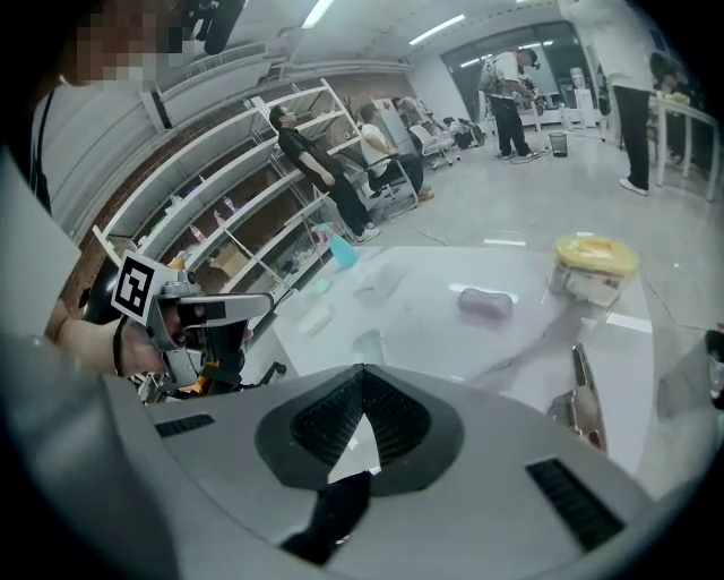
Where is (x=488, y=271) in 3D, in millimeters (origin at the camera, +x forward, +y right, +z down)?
(321, 260, -28)

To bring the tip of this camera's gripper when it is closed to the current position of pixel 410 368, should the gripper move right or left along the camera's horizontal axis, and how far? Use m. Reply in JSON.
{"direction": "right", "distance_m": 0.084}

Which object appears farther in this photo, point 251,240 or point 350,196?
point 251,240

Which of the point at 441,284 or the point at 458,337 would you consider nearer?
the point at 458,337

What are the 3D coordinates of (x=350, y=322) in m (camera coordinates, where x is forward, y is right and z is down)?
(0.444, -0.042, 0.100)

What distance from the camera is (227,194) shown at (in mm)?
1599

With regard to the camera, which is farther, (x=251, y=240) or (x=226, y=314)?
(x=251, y=240)

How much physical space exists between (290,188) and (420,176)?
1685 mm

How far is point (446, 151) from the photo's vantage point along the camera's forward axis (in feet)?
8.070

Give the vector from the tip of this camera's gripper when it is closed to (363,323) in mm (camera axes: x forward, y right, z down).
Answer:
(309, 1, 43)

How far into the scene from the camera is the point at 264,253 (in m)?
1.522

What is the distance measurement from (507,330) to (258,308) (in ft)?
1.196

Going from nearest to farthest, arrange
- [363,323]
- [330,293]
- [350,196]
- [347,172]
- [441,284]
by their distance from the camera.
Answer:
[441,284]
[363,323]
[330,293]
[350,196]
[347,172]

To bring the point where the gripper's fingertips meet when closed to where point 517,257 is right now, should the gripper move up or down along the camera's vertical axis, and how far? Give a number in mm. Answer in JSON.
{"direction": "up", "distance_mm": 110}

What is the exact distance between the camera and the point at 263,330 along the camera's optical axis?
1741 millimetres

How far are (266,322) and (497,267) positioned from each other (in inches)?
84.34

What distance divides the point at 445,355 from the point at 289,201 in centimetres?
252.8

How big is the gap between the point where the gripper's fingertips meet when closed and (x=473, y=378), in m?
0.218

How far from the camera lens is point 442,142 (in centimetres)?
223.6

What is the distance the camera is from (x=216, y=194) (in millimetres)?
1425

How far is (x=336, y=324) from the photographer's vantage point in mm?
465

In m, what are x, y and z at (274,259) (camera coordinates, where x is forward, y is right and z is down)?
(2.164, -1.252, -0.334)

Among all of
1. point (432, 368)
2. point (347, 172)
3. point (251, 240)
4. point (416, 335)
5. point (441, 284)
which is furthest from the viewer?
point (347, 172)

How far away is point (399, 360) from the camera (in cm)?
30.0

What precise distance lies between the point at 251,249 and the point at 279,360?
4.873ft

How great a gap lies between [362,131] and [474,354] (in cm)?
204.6

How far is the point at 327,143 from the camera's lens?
220.4 centimetres
